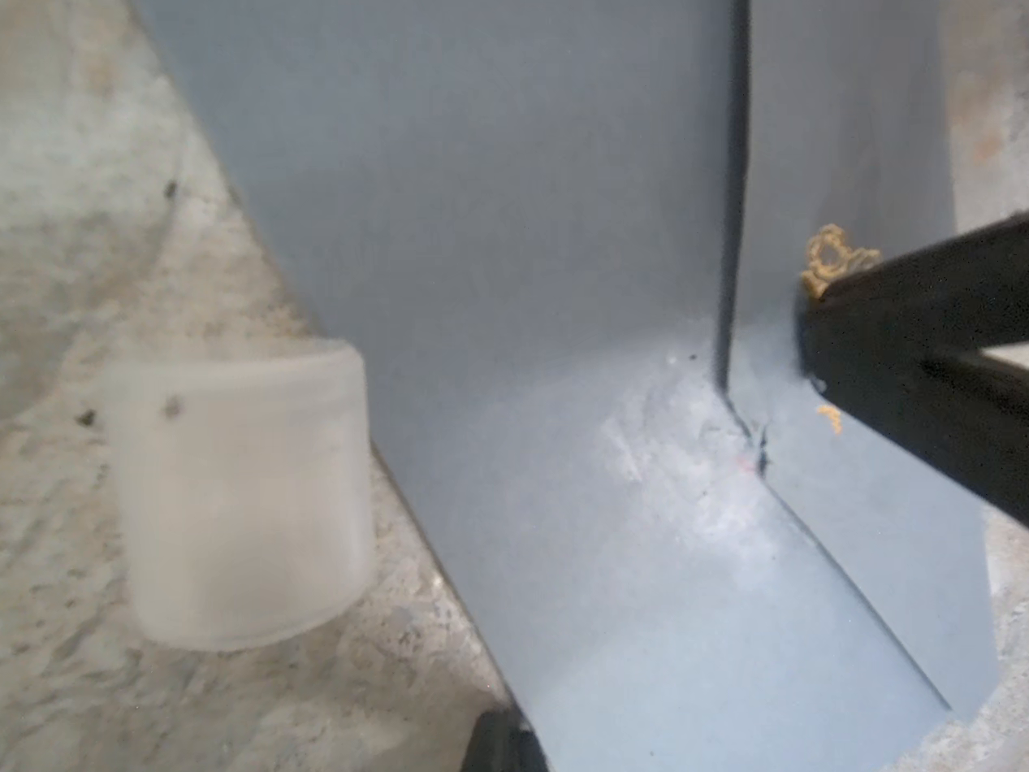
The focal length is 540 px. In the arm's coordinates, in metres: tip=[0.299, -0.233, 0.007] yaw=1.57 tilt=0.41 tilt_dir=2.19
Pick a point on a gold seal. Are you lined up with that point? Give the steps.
Gold seal: at (833, 255)
Where the gripper would land: (485, 736)
Offset right in the picture ≈ 0.061 m
Offset up in the picture ≈ 0.077 m
Picture right, in the arm's axes = (cos(yaw), sin(yaw)) = (cos(1.57), sin(1.57)) = (0.001, 1.000)
Picture up, in the arm's axes = (-sin(yaw), cos(yaw)) = (-1.000, 0.001)
Move = offset right * picture right + offset up * picture up = 0.061 * (0.001, 1.000) + 0.077 * (-1.000, 0.001) = (-0.077, 0.061) m
Target = tip + move = (0.299, -0.233) + (-0.077, 0.061) = (0.222, -0.172) m
Distance to move = sqrt((-0.077)^2 + 0.061^2) = 0.098 m
Lined up (within 0.02 m)? 0.098 >= 0.02, so no
